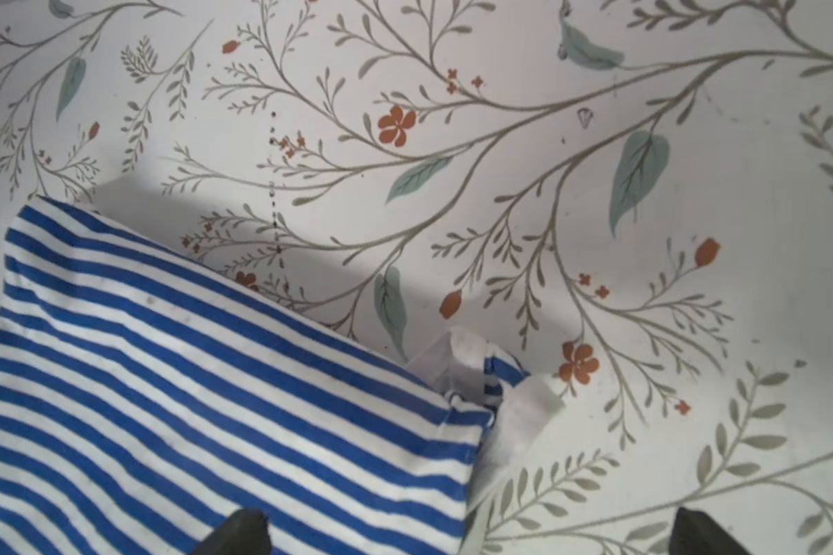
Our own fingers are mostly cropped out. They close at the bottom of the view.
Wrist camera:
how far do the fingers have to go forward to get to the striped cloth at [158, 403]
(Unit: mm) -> 67 mm
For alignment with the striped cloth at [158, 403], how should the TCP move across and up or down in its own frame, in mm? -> left: 112 mm / down: 25 mm
